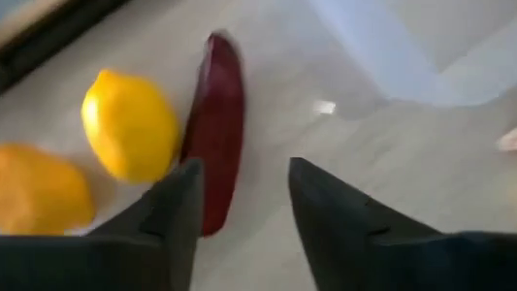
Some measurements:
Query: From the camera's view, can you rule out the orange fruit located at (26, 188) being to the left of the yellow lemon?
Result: No.
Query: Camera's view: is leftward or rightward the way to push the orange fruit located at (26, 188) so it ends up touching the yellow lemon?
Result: Rightward.
